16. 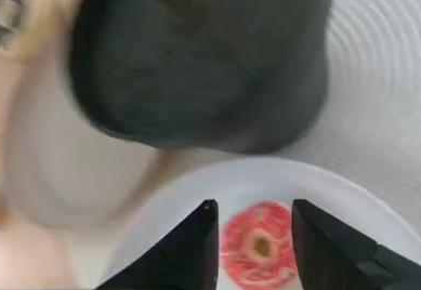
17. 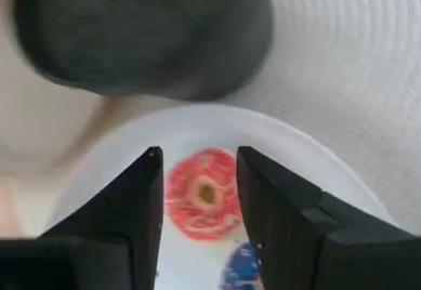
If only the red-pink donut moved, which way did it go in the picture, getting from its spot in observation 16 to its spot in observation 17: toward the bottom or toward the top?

toward the top

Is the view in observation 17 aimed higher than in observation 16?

no

